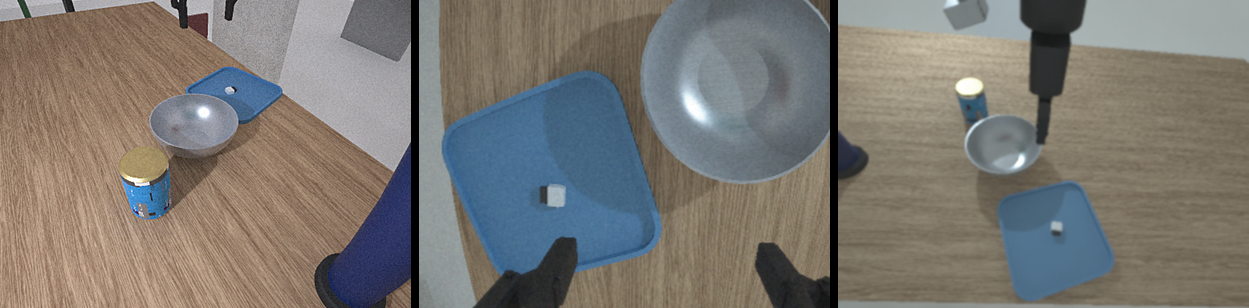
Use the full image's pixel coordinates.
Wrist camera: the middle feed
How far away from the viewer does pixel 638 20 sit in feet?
1.156

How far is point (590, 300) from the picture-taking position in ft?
1.433

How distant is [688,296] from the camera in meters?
0.425

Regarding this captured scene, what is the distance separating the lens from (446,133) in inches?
15.08

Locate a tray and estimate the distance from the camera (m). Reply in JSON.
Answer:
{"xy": [545, 151], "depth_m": 0.390}

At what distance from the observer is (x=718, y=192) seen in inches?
15.32

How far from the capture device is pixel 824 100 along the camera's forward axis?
12.23 inches

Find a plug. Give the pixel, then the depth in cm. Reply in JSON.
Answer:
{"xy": [553, 195], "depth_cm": 38.9}

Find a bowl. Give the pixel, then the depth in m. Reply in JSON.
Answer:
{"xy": [742, 79], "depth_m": 0.354}

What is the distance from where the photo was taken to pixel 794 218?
0.389m

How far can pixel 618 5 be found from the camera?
1.149 feet
